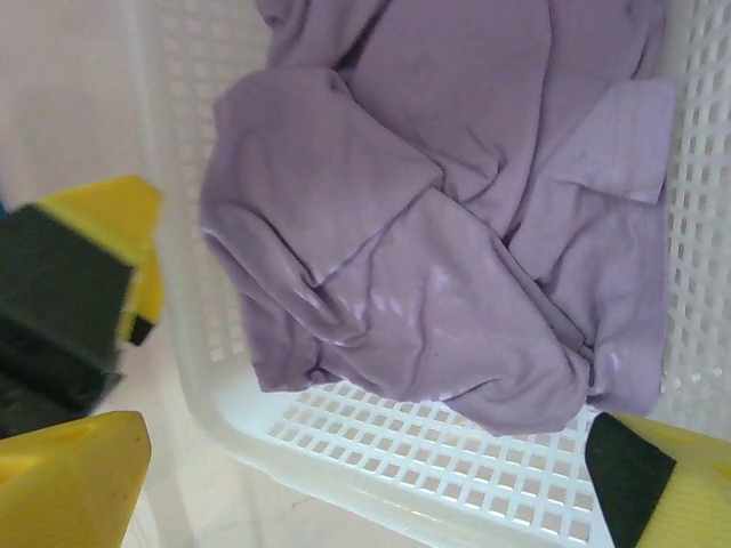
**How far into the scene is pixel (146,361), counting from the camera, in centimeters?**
I'd say 46.9 centimeters.

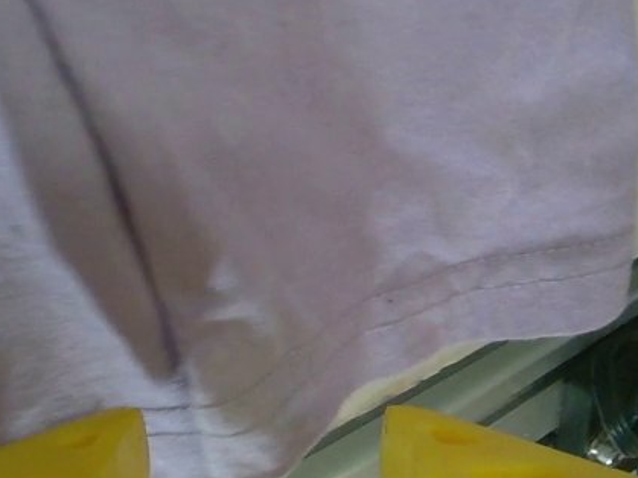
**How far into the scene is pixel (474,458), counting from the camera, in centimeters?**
I'd say 7.6 centimeters.

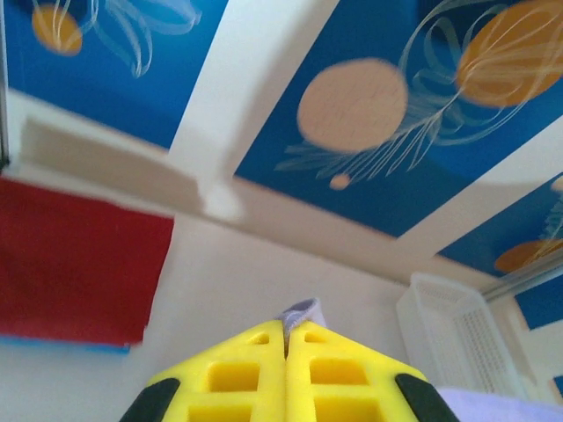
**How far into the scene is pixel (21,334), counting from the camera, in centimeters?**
I'd say 39.8 centimeters.

